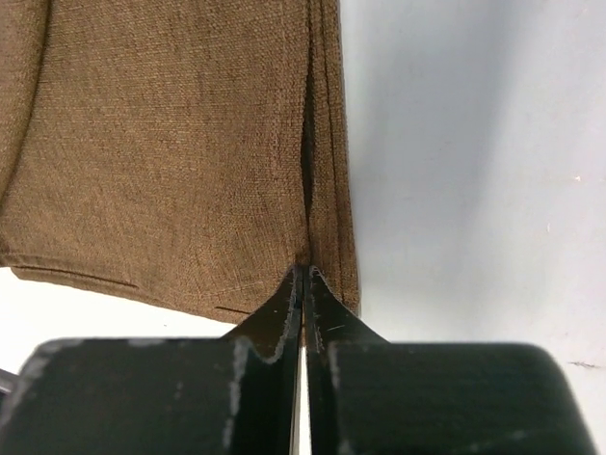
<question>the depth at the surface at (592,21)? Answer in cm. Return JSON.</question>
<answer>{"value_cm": 9.0}</answer>
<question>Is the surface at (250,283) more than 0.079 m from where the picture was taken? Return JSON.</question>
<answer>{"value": true}</answer>
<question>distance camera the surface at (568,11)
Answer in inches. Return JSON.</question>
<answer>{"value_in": 3.6}</answer>
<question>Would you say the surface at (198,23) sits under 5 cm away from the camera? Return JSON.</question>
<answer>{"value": false}</answer>
